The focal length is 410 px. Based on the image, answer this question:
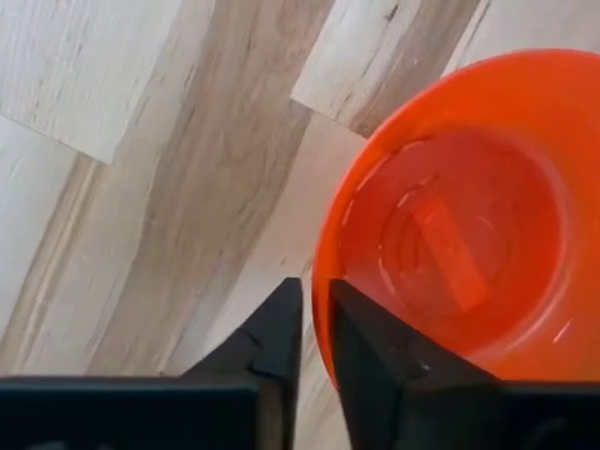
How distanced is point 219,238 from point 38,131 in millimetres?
72

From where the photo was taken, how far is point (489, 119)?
4.87 inches

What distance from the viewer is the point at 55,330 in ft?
0.48

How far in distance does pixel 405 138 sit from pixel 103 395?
111mm

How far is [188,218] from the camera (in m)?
0.15

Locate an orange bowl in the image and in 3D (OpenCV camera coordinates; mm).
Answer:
(469,214), at (57, -4, 139)

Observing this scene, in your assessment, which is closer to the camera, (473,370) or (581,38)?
(473,370)

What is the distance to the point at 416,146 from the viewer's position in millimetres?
129

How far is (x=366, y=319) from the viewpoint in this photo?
80mm

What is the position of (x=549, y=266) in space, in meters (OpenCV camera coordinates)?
(0.086, 0.014, 0.142)

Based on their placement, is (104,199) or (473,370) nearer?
(473,370)

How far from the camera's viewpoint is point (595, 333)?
136 millimetres

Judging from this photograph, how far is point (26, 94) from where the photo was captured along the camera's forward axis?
13.2cm

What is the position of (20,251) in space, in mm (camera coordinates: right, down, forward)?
(-101, 10, 140)

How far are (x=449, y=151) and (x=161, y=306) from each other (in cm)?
11.5

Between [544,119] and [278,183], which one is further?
[278,183]

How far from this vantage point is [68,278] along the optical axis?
14.4 centimetres
